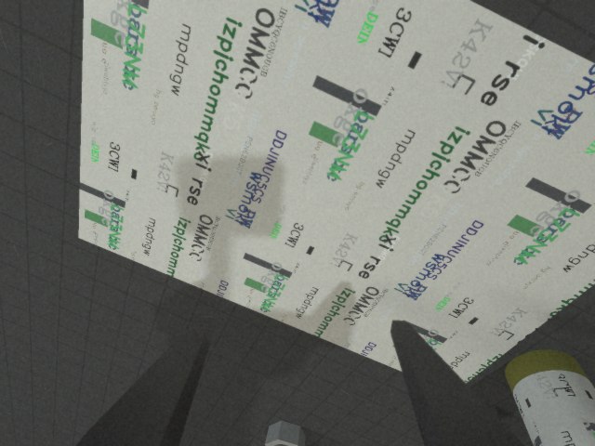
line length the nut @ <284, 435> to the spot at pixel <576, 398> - 9 inches
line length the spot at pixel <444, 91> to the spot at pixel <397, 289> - 5 inches
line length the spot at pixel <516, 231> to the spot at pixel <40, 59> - 10 inches
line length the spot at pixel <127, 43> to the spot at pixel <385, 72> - 5 inches
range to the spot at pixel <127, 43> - 6 inches
